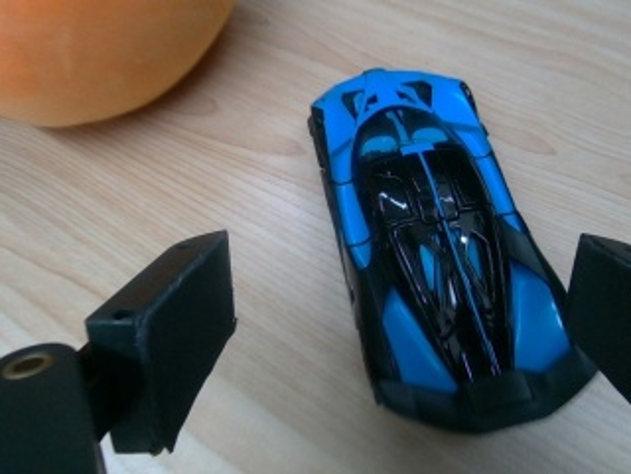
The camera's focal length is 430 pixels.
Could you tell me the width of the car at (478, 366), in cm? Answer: The car at (478, 366): about 6.4 cm.
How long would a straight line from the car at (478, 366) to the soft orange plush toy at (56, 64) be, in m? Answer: The distance is about 0.169 m.
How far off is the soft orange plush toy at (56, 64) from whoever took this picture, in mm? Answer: About 145 mm from the camera.
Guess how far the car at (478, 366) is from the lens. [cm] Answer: 12.3 cm or so.
